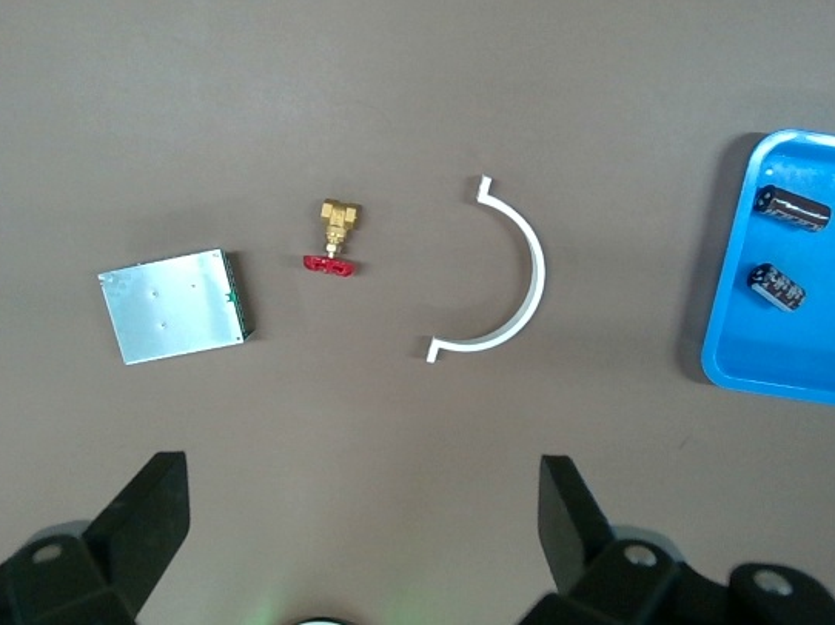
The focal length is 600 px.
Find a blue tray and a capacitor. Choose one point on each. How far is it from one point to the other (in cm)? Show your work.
Blue tray: pixel (821, 351), depth: about 62.7 cm
Capacitor: pixel (777, 202), depth: about 57.7 cm
Difference in the image plane: about 17.3 cm
Depth difference = 62.7 - 57.7 = 5.0 cm
Distance = sqrt(difference in the image plane^2 + depth difference^2) = sqrt(17.3^2 + 5.0^2) = 18.0 cm
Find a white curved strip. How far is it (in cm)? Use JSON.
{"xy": [538, 279], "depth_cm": 60.1}
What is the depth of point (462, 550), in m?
0.680
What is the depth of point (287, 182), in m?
0.613
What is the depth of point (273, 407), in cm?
65.6
